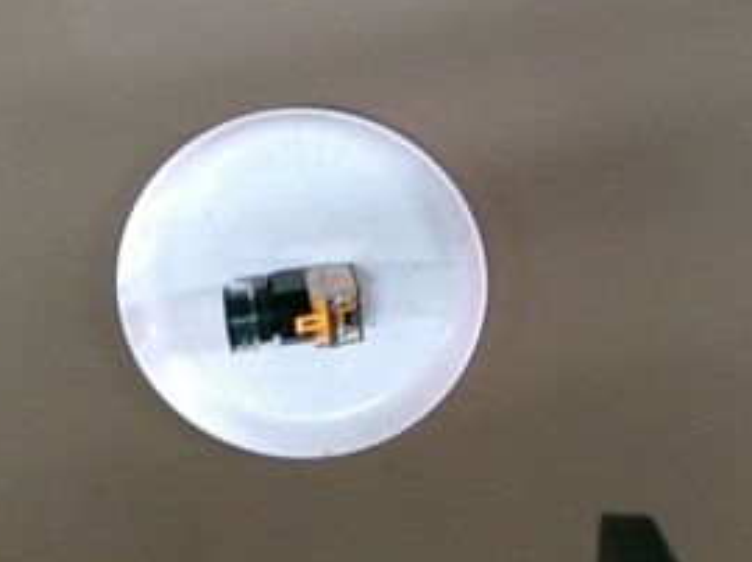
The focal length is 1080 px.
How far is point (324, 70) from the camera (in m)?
0.533
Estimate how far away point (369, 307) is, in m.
0.557
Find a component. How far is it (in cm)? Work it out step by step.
Position in the image: (310, 304)
Edges: (227, 309), (360, 305)
Span in the image = √((360 − 227)² + (309 − 305)²) = 133 px
Actual span ≈ 6.5 cm
Distance = focal length × actual span / span in the image = 1080 × 6.5 / 133 = 52.8 cm
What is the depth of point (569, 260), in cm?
55.3
